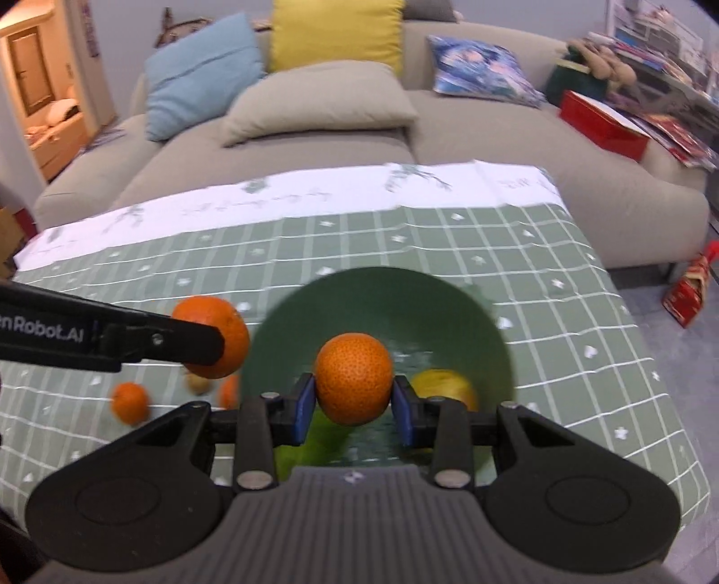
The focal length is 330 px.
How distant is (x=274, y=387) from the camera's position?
0.26 m

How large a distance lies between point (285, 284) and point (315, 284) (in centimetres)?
12.0

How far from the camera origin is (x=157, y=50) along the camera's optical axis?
0.90 m

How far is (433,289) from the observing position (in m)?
0.28

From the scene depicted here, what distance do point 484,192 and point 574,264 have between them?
19.8 centimetres

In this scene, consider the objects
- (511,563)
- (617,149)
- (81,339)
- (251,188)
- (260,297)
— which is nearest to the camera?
(511,563)

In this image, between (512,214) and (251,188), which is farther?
(251,188)

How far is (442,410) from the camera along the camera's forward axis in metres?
0.09

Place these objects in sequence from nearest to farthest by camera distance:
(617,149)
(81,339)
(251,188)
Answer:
(81,339) → (251,188) → (617,149)

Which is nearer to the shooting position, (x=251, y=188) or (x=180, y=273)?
(x=180, y=273)

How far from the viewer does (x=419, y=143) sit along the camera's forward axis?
661 mm

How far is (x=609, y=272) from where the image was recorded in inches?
32.46

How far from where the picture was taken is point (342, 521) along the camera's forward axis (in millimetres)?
44

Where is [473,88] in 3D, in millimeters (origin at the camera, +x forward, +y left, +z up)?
(796, -348, 626)

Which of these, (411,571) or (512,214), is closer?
(411,571)

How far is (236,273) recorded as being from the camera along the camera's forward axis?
41.1cm

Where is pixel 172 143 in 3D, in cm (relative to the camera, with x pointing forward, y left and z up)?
(81.6, 54.1, 47.1)

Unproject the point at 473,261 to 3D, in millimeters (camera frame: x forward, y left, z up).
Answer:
(397, -147, 50)

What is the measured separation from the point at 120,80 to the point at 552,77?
1.82m

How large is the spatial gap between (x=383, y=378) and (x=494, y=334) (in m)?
0.14

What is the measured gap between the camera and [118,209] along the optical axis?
1.958ft

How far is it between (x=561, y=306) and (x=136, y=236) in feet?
2.18

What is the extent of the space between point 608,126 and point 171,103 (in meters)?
1.29
